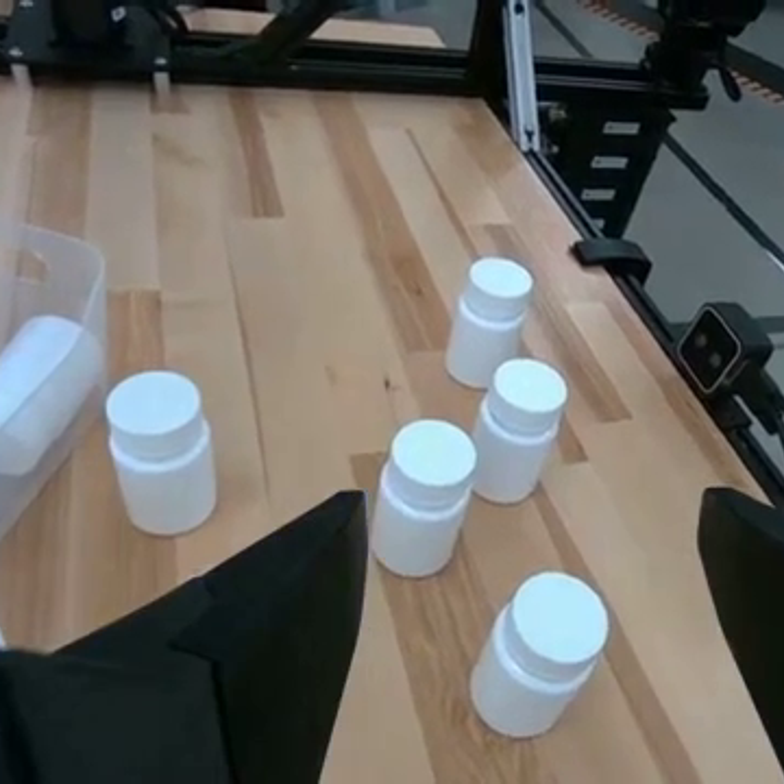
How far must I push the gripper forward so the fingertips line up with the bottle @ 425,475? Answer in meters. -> That'd be 0.161 meters.
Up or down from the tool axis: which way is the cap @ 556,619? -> It's down in the gripper's frame.
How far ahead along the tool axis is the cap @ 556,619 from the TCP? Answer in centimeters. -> About 11.3 centimeters, forward only.
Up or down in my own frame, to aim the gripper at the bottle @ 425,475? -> It's down.
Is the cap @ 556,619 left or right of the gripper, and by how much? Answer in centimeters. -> That's 1.8 centimeters right.
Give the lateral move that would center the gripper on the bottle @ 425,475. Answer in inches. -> Around 1.2 inches left.
